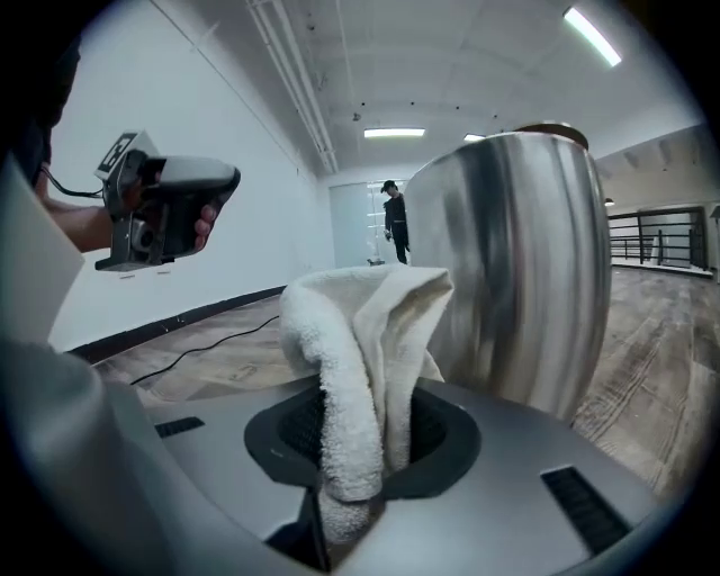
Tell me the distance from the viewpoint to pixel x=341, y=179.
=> Close to 381.3 cm.
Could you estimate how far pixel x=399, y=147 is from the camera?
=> About 353.6 cm from the camera.
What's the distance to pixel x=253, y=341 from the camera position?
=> Somewhere near 51.7 cm.
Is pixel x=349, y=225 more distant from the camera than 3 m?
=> Yep.
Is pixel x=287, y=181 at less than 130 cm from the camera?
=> Nope.
